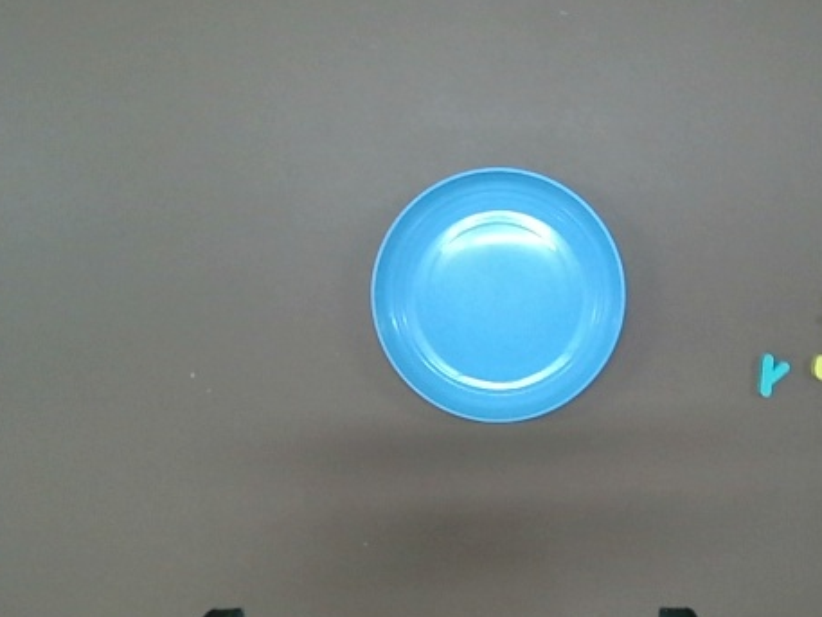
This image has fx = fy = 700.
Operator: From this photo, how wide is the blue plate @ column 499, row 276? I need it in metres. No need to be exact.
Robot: Somewhere near 0.20 metres.
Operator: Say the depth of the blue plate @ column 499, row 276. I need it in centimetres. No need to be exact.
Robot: That's 56 centimetres.
